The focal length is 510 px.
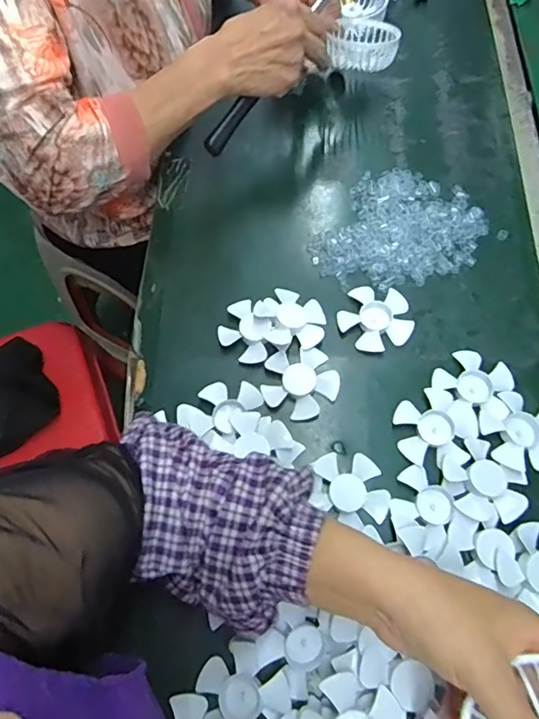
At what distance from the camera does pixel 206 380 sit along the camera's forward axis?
47.5 centimetres

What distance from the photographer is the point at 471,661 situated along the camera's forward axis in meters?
0.256

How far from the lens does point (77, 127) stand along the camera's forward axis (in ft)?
1.530

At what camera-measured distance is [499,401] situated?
0.454 m

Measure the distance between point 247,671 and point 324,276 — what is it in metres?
0.361

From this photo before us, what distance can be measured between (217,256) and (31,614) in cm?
41.1

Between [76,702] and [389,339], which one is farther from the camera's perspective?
[389,339]

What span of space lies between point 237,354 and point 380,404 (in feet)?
0.470

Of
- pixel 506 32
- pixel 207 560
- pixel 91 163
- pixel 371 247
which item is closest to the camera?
pixel 207 560

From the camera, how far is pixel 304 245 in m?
0.545

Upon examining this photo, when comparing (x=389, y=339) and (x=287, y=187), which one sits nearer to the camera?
(x=389, y=339)

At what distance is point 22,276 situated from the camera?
5.132ft

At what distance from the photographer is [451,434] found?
0.446 meters

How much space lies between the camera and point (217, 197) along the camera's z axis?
0.592 meters

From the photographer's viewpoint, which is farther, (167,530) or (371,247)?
(371,247)

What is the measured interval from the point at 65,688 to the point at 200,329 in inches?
13.76

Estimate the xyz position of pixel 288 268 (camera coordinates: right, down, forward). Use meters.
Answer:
(0.020, -0.096, 0.533)

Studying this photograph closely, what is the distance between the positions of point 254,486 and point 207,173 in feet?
1.344

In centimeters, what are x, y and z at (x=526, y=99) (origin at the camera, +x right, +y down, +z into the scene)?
(32.1, -32.3, 63.7)

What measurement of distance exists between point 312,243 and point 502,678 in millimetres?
413

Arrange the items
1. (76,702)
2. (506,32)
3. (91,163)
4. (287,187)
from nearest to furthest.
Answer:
(76,702) → (91,163) → (287,187) → (506,32)

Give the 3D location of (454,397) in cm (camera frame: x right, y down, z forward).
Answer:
(17.0, 3.5, 46.5)

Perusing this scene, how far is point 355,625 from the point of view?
37.3 cm
